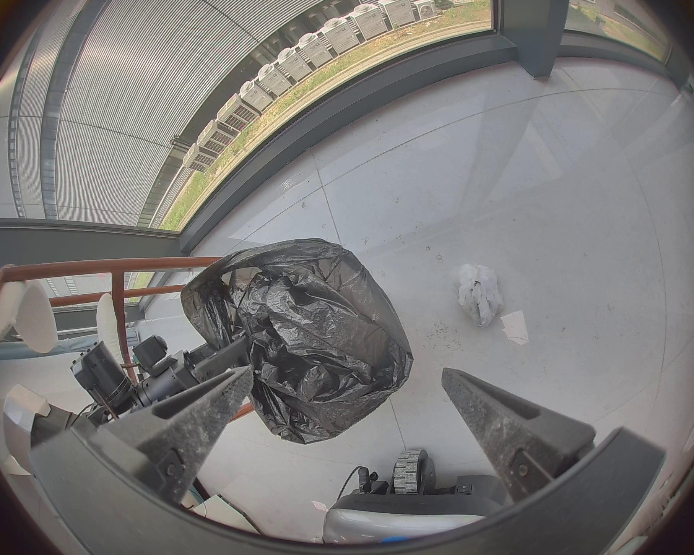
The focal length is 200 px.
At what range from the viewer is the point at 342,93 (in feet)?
1.309

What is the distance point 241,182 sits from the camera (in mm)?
557

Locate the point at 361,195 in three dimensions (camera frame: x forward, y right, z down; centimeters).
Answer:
(44.3, 3.3, -19.1)

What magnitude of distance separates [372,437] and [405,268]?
1.499 ft

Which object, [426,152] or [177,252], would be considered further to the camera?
[177,252]

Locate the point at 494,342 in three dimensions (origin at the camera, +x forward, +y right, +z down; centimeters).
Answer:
(33.0, 29.5, 13.0)

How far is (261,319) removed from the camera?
0.709 feet

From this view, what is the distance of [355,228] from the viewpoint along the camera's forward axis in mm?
451

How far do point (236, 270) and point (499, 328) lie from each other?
46.5 centimetres

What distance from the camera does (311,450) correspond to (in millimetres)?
542

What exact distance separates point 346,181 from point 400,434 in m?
0.649

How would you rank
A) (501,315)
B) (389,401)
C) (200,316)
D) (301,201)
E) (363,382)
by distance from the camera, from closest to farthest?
(363,382) < (200,316) < (501,315) < (389,401) < (301,201)

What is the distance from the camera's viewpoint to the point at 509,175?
30.4 cm

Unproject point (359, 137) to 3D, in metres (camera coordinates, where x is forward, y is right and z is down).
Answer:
(0.440, 0.032, -0.355)

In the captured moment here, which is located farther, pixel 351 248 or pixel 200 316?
pixel 351 248

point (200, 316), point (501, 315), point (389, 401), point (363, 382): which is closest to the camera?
point (363, 382)

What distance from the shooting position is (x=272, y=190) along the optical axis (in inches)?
22.26

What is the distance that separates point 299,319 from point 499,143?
50.4cm

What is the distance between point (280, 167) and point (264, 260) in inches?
18.32

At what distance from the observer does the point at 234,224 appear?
64.8cm

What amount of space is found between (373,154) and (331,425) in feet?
1.732

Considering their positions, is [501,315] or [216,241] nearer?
[501,315]

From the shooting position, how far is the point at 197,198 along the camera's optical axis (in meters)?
0.630
